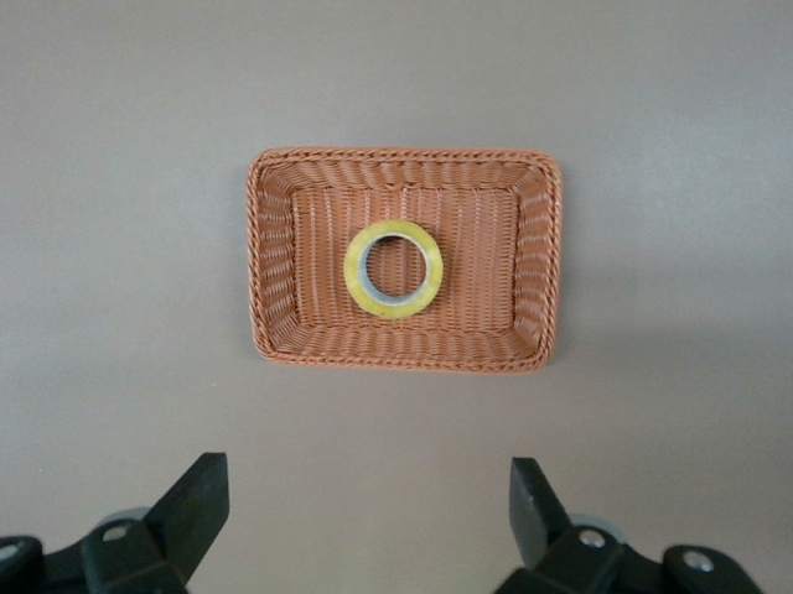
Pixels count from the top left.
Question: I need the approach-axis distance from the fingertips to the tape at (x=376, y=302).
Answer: 40.1 centimeters

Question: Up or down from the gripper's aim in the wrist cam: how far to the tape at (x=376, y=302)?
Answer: 2.7 centimeters up

